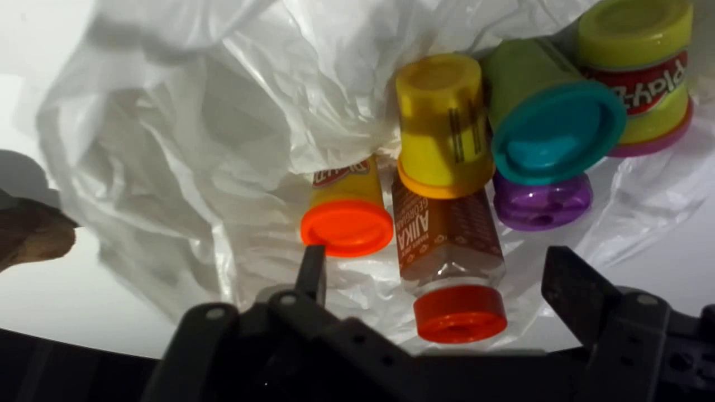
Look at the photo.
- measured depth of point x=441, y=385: 7.6cm
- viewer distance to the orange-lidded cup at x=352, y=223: 21.5cm
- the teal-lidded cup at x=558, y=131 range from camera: 16.3cm
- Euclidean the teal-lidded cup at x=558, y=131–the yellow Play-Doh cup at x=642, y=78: 3.8cm
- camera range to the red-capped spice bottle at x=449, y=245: 20.2cm
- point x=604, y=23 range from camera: 16.4cm
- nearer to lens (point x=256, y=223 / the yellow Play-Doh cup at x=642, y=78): The yellow Play-Doh cup at x=642, y=78
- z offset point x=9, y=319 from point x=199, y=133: 27.5cm
